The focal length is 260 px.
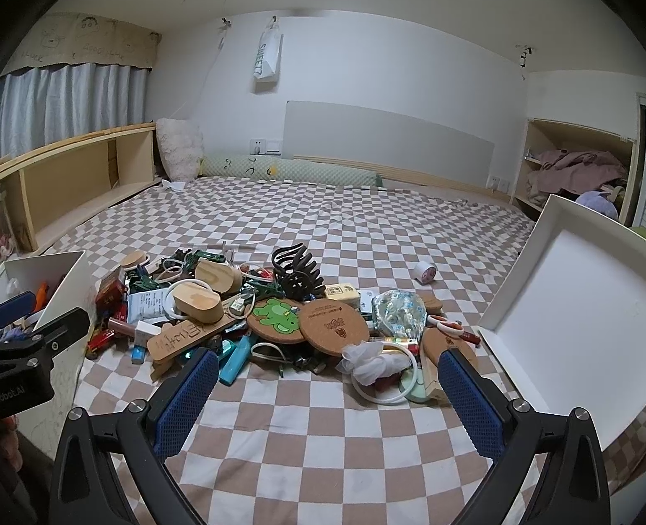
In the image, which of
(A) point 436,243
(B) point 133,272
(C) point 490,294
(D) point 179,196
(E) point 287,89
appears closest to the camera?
(B) point 133,272

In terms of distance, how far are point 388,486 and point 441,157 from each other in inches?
55.80

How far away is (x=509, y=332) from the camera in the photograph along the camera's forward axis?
0.349m

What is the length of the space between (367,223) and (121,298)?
66.8 cm

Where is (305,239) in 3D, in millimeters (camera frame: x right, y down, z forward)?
(-43, -57, 639)

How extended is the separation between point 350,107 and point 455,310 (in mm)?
1102

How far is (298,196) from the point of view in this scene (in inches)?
37.67

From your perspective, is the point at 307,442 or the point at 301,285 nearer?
the point at 307,442

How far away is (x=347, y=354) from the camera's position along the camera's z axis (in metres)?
0.269

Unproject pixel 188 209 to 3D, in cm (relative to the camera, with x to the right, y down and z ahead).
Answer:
(-44.5, -17.8, 76.2)

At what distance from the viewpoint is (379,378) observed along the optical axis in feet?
0.930

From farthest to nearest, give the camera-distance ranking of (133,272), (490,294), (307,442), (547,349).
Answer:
(490,294), (133,272), (547,349), (307,442)

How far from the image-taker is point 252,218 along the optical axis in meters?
0.746

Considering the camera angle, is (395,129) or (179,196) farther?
(395,129)

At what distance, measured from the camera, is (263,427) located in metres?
0.224

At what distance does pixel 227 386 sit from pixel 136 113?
5.080 feet

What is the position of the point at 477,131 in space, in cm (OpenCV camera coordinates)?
(84.0, -74.0, 110.9)

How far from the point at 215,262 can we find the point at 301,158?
1.006 meters

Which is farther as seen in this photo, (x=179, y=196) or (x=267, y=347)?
(x=179, y=196)

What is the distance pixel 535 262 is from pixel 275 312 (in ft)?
1.394

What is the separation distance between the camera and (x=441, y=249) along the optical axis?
0.659 m

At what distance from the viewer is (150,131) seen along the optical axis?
2.808ft

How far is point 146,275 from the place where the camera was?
1.348 ft
